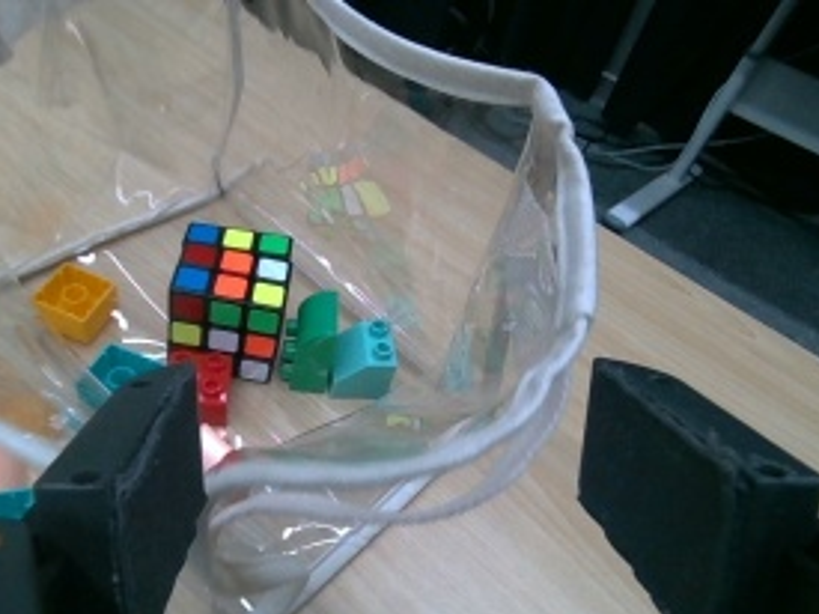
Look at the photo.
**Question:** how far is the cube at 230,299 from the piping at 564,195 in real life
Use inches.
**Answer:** 6.8 inches

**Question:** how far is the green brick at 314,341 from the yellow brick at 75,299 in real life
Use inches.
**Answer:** 5.2 inches

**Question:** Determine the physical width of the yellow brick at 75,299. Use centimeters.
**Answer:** 3.8 centimeters

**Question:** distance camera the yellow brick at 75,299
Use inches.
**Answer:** 13.5 inches

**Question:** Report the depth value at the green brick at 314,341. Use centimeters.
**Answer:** 32.1 centimeters

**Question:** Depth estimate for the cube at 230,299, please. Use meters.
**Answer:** 0.306 meters

